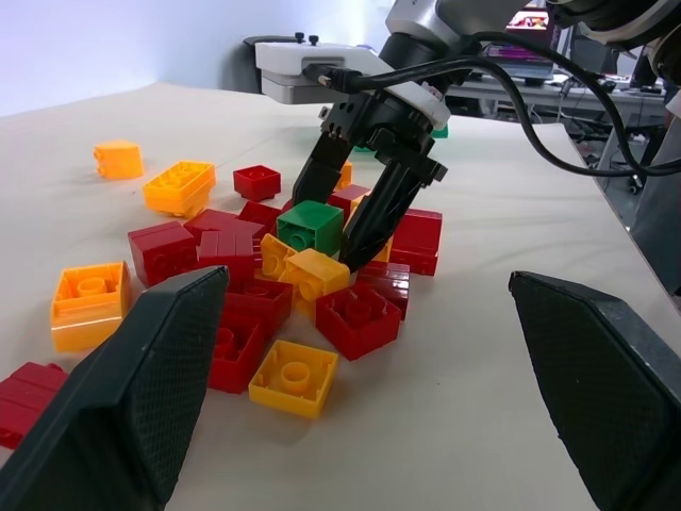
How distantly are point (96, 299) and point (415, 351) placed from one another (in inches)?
6.61

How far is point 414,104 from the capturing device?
0.232 metres

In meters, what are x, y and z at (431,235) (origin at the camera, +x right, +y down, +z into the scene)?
(0.061, -0.014, 0.281)

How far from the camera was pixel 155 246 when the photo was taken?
0.243 m

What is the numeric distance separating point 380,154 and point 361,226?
45 mm

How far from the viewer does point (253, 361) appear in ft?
0.642

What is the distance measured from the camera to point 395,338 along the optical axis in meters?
0.224

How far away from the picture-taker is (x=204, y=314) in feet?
0.281

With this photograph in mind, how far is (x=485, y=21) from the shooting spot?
0.768ft

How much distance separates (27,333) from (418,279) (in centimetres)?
23.0

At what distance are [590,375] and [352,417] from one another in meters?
0.127

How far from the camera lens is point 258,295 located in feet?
0.727

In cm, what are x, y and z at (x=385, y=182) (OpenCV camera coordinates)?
(2.7, -4.5, 25.3)

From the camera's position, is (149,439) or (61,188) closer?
(149,439)

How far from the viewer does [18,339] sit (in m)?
0.219

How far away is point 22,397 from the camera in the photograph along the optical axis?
6.36 inches

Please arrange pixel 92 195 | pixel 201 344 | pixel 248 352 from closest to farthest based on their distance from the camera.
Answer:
pixel 201 344, pixel 248 352, pixel 92 195

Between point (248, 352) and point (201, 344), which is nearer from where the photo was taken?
point (201, 344)

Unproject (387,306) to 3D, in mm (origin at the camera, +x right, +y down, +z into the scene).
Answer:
(24, 26, 217)

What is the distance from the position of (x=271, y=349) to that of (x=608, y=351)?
152 millimetres

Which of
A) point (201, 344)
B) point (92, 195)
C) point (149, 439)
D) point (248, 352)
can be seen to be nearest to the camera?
point (149, 439)

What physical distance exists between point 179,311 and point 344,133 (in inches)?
7.72
